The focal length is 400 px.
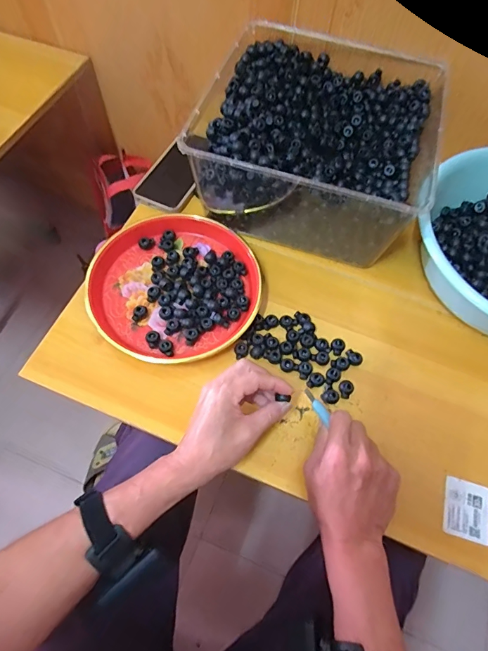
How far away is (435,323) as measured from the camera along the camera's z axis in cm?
52.9

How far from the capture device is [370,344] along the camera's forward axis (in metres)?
0.510

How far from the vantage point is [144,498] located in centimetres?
36.7

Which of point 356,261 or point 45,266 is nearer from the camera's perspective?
point 356,261

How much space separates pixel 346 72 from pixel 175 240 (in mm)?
335

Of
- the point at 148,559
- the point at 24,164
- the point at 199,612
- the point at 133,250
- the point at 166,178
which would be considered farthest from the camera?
the point at 24,164

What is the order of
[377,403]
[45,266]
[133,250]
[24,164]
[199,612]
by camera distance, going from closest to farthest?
[377,403] < [133,250] < [199,612] < [24,164] < [45,266]

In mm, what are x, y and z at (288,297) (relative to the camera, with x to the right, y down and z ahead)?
(60, -38, 538)

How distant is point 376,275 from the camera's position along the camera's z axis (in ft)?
1.860

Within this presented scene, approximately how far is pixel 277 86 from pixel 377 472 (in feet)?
1.619

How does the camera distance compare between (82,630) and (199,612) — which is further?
(199,612)

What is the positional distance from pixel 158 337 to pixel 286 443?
19.8cm

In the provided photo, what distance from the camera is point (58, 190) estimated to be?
0.992 metres

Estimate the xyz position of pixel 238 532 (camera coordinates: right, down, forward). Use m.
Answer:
(-0.012, 0.419, 0.812)

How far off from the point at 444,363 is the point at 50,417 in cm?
87.9

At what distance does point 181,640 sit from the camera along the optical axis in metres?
0.740

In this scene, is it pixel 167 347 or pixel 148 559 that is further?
pixel 167 347

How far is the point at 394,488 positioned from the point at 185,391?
248mm

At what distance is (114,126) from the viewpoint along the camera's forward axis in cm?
84.2

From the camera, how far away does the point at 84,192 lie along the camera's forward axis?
3.400ft

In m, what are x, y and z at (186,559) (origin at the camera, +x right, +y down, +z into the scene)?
(-0.111, 0.454, 0.779)

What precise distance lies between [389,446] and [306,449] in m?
0.103

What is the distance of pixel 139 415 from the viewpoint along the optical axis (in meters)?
0.472
